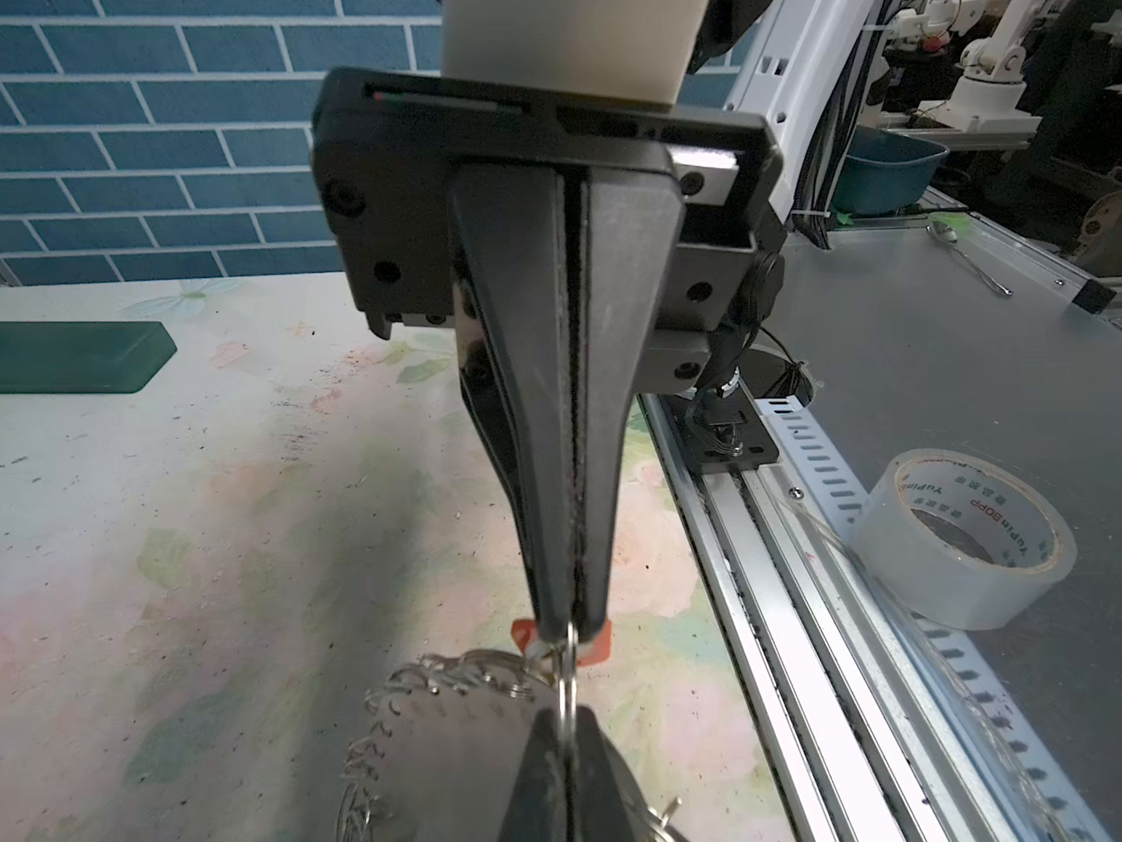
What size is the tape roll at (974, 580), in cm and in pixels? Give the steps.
True size ~ 10.4 cm
Opposite edges: (915, 611), (1010, 473)
Apparent size = sqrt((1010 - 915)**2 + (611 - 473)**2) = 168 px
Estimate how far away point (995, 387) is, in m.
0.44
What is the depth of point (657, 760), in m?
0.24
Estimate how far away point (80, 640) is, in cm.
27.3
